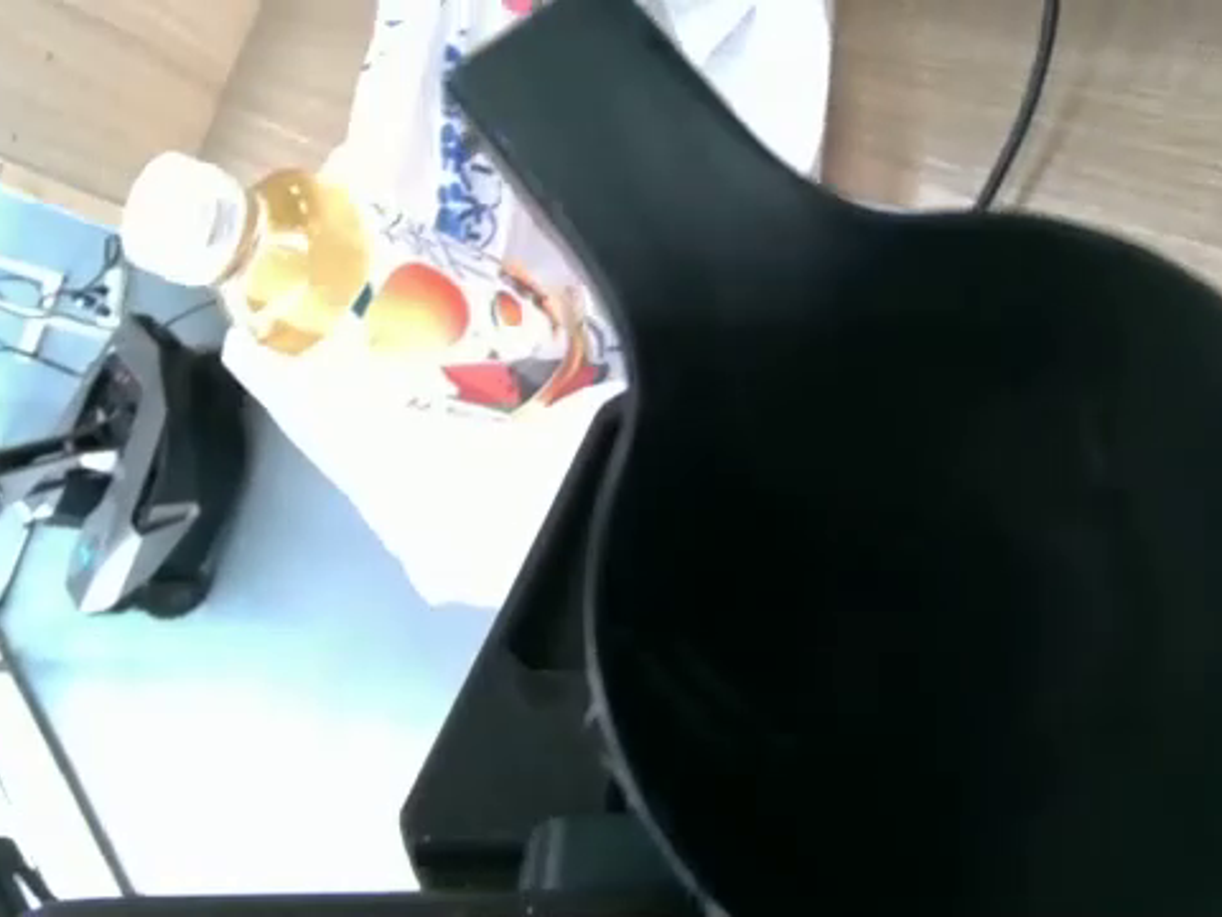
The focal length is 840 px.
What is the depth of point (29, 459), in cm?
162.4
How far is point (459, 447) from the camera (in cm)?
35.3
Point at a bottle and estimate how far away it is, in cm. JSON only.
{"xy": [339, 278], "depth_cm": 28.9}
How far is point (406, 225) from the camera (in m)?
0.321
